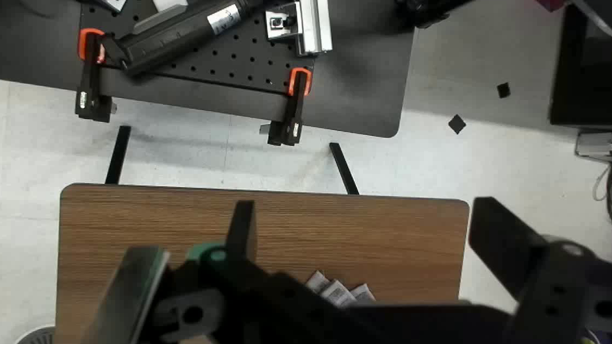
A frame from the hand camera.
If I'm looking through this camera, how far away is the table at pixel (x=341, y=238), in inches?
25.1

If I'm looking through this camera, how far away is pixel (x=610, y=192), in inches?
71.6

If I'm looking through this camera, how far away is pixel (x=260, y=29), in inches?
22.0

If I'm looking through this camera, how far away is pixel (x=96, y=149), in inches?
48.1

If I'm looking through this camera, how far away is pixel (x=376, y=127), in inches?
24.8

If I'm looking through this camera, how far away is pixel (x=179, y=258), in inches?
22.5

